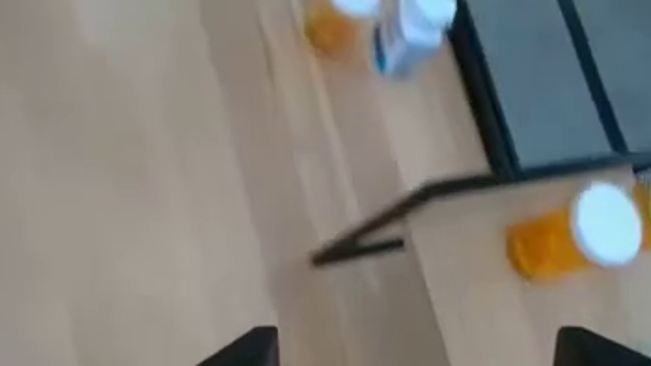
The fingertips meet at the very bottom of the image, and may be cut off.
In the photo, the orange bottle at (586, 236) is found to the right of the gripper.
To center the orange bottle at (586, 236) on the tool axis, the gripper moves 112 millimeters to the right and 47 millimeters down.
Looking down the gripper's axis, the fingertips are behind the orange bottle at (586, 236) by 207 millimeters.
